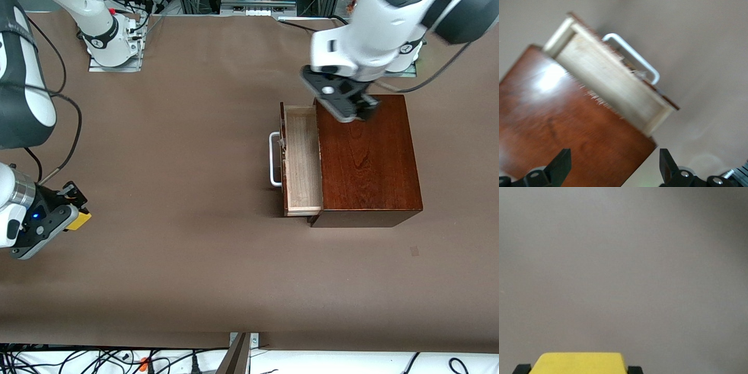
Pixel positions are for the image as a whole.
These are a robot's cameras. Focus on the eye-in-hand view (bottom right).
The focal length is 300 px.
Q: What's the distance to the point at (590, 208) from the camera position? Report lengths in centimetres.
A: 44.1cm.
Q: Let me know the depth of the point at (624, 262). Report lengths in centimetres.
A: 45.1cm.
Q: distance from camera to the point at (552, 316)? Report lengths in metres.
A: 0.460m.
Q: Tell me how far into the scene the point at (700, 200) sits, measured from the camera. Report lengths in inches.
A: 17.4in.
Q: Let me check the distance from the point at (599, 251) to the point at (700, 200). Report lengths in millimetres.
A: 168mm.
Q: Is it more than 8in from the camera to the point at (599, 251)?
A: Yes.
